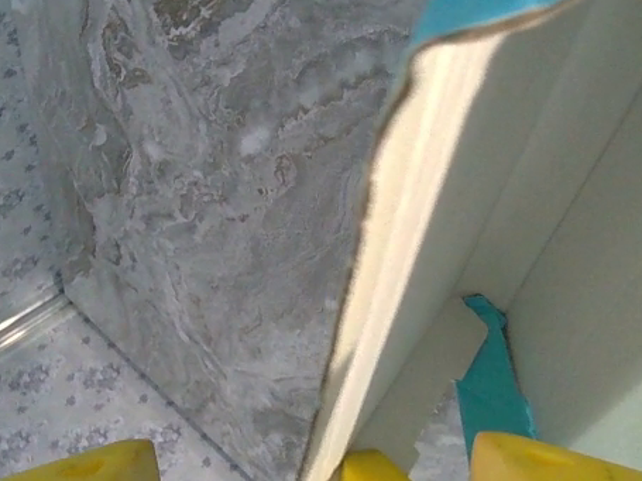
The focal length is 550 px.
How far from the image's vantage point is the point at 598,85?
0.189 meters

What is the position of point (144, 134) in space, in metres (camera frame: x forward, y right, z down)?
(0.397, -0.128, -0.076)

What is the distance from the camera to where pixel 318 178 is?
0.307m

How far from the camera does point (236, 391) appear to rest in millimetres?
521

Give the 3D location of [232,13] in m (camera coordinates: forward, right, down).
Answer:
(0.286, -0.046, -0.117)

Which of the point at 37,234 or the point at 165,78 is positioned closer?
the point at 165,78

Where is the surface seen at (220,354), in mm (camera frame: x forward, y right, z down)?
(503, -92, 105)

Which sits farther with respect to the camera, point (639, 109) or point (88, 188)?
point (88, 188)

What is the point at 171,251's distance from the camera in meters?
0.462

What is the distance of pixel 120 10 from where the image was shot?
342 millimetres

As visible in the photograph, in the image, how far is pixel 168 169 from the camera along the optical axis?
0.400m

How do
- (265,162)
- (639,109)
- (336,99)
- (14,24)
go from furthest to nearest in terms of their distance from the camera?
1. (14,24)
2. (265,162)
3. (336,99)
4. (639,109)

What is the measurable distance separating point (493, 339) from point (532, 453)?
16.9 cm

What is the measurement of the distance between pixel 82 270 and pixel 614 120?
576 mm

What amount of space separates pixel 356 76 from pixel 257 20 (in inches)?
2.45

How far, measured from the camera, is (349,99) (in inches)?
10.50

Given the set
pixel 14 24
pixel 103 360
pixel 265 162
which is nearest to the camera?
pixel 265 162

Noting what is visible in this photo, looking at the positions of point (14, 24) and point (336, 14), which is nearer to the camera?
point (336, 14)

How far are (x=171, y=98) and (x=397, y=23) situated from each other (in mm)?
178

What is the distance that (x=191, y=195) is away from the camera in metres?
0.398

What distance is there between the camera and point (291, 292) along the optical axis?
14.97 inches

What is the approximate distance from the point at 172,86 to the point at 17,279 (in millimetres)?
452

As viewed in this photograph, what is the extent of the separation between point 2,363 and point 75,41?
47.3 cm
